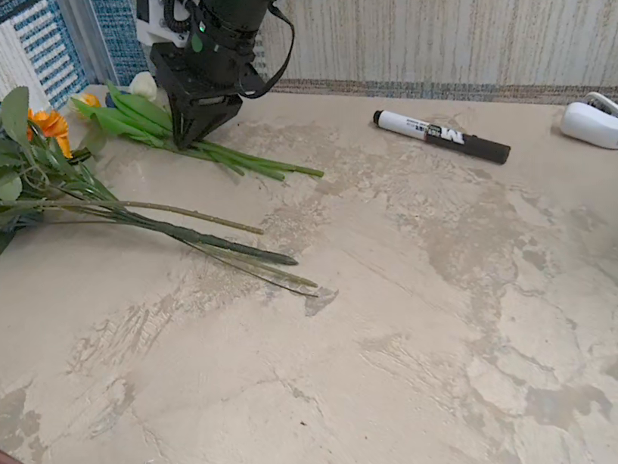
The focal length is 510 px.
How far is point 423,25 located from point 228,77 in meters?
0.25

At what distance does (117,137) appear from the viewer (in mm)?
625

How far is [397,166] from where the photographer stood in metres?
0.51

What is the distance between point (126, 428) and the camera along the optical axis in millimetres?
319

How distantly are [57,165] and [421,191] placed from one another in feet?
1.11

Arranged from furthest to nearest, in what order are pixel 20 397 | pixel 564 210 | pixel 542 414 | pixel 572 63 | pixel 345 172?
pixel 572 63, pixel 345 172, pixel 564 210, pixel 20 397, pixel 542 414

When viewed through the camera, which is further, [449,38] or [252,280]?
[449,38]

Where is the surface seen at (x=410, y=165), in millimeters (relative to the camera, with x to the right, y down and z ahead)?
(96, -57, 515)

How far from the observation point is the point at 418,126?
537 millimetres

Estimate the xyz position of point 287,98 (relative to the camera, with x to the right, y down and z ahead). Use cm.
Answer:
(-2.9, -15.0, 65.2)

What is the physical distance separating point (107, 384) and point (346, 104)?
41.1 cm

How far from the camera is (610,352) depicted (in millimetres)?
331

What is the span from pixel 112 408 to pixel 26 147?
25.4 centimetres

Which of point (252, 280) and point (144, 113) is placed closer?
point (252, 280)

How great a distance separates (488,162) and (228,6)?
0.27 metres

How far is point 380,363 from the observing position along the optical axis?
341mm

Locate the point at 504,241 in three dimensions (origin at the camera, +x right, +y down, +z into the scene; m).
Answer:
(0.155, 0.009, 0.420)

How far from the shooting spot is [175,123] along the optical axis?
547mm

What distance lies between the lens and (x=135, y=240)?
1.547 ft

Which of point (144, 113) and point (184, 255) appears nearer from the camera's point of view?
point (184, 255)

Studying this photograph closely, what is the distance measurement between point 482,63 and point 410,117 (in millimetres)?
121

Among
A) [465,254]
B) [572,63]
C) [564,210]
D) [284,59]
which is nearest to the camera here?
[465,254]

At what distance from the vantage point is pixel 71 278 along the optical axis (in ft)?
1.44
